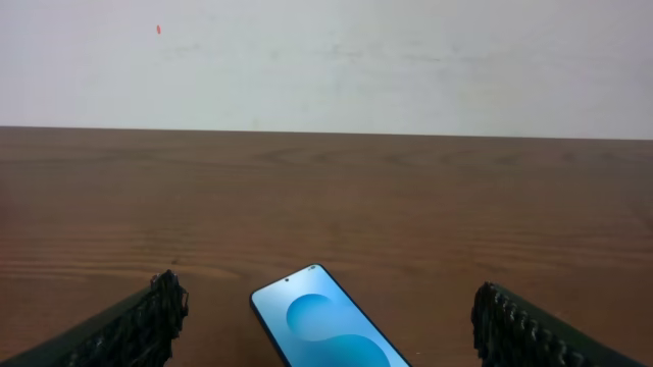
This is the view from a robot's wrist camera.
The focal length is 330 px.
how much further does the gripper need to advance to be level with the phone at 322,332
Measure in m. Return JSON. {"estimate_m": 0.113}
